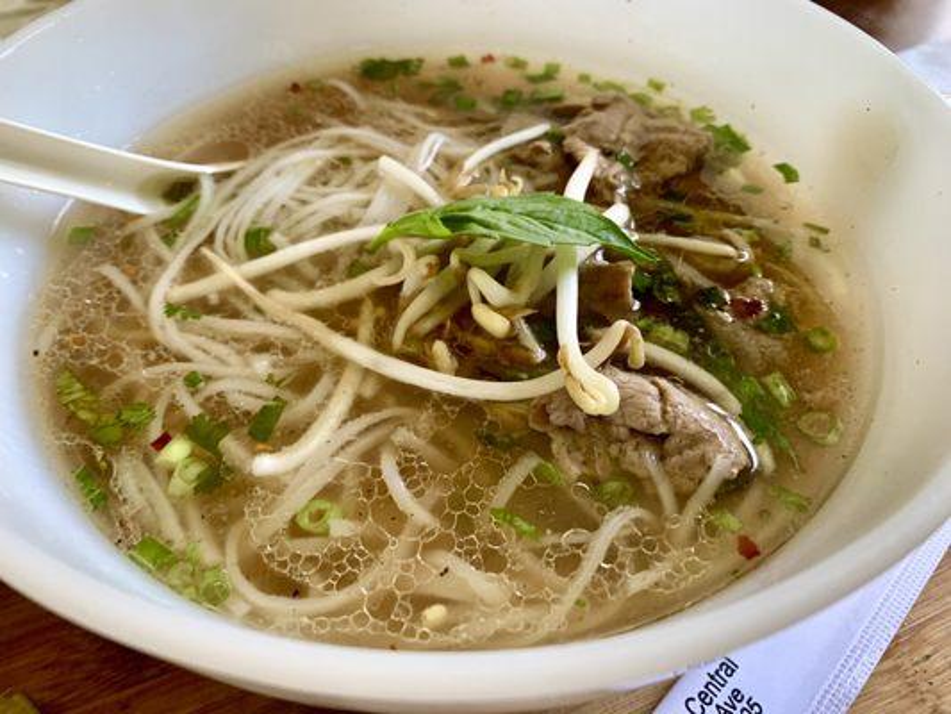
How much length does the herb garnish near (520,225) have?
2.2 in
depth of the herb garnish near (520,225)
11.0 in
